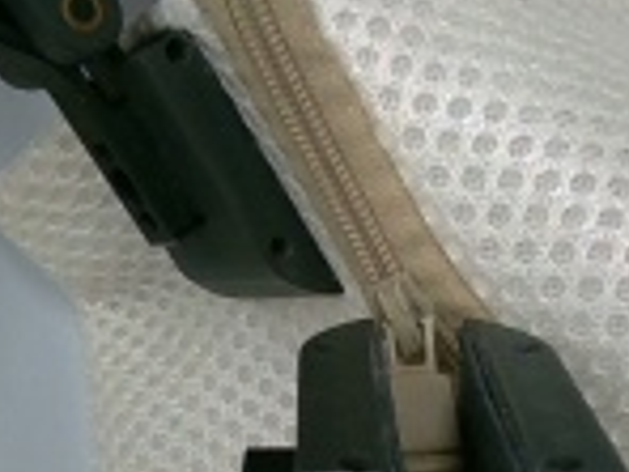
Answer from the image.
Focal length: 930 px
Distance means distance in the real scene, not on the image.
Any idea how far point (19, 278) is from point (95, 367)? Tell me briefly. The distance separating point (19, 278) and point (95, 367) is roughly 2.5 centimetres.
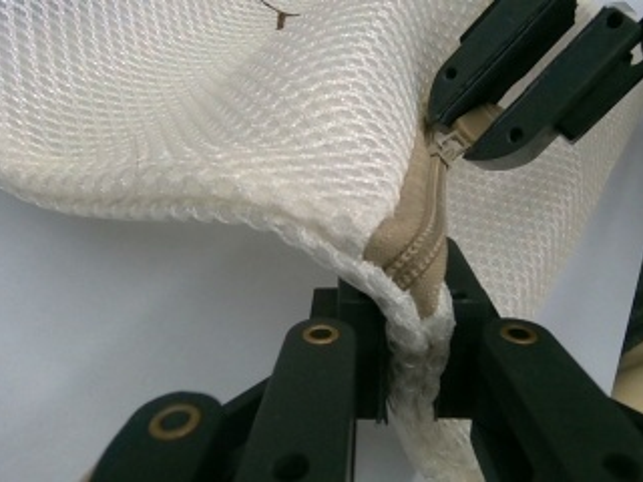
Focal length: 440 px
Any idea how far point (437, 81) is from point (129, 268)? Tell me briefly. The distance separating point (437, 81) and point (129, 268) is roughly 9.9 centimetres.
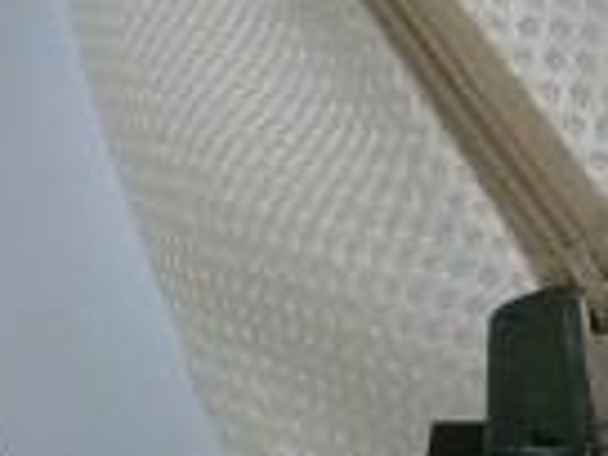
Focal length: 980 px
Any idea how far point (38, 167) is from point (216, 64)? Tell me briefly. The distance separating point (38, 167) and point (216, 64) is roughly 6.1 centimetres.
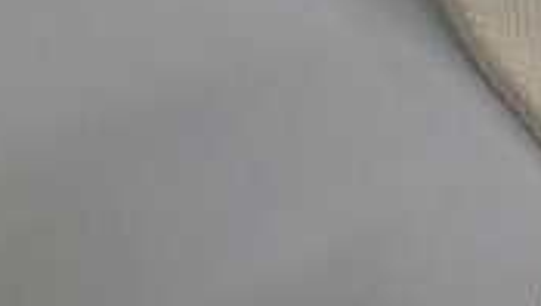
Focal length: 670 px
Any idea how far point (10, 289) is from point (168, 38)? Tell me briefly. The distance separating point (10, 289) and point (168, 38) is roughly 8.9 centimetres.
